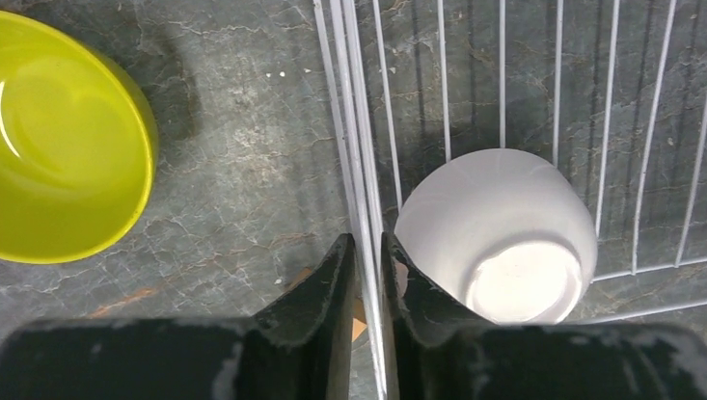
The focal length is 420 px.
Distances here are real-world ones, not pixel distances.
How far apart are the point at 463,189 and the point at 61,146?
0.212m

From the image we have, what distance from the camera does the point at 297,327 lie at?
0.072 metres

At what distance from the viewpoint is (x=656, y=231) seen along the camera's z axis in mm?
281

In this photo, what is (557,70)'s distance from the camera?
0.766ft

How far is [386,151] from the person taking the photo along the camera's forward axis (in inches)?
9.75

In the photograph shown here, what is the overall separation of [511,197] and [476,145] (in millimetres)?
66

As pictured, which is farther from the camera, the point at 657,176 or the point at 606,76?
the point at 657,176

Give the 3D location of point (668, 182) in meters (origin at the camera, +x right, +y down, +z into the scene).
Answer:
(0.211, -0.012, 0.266)

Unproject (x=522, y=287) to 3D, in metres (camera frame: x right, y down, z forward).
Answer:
(0.081, 0.042, 0.196)

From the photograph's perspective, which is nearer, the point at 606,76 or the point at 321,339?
the point at 321,339

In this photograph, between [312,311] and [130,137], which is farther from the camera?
[130,137]

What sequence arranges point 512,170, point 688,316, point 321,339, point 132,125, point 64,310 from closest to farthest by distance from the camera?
point 321,339, point 512,170, point 132,125, point 64,310, point 688,316

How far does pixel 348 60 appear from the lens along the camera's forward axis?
0.226 metres

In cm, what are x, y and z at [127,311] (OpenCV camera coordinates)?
(-14.7, 7.3, 28.0)

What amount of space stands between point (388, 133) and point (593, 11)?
13.3 cm

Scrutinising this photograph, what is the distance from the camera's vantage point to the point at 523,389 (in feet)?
0.100

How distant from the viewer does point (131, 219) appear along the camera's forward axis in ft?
0.652

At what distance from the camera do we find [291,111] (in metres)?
0.235

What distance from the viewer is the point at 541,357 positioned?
0.032m

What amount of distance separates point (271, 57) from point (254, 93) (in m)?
0.022

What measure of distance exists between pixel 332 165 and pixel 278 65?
64 mm

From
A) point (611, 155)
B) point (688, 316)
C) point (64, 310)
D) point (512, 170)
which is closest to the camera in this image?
point (512, 170)

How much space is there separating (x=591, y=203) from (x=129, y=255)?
29.9 cm
